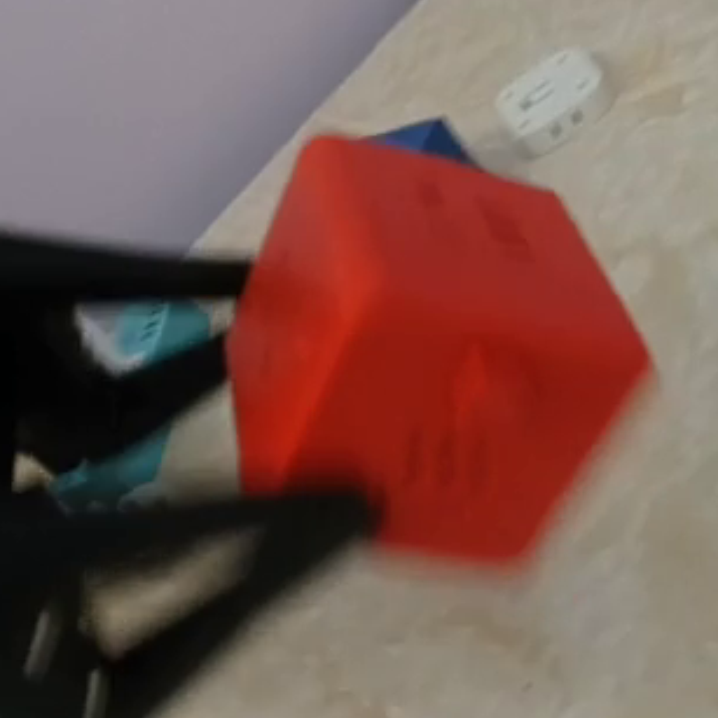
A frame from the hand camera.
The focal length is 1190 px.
[request] If you convert top-origin pixel y to y-up coordinates using y' = height - y, which has the smaller y', the white charger or the red cube near (438, 349)?
[reply] The red cube.
[request] Measuring distance in pixels from the image's bottom edge, which of the red cube near (438, 349) or the white charger is closer?
[reply] The red cube.
[request] In a horizontally flipped copy of this photo, which side would the white charger be on compared with the red cube near (438, 349), left or right?
[reply] Left.
[request] Which horizontal direction in the image must a gripper holding the red cube near (438, 349) go to deliver it to the white charger, left or right?
[reply] Right.
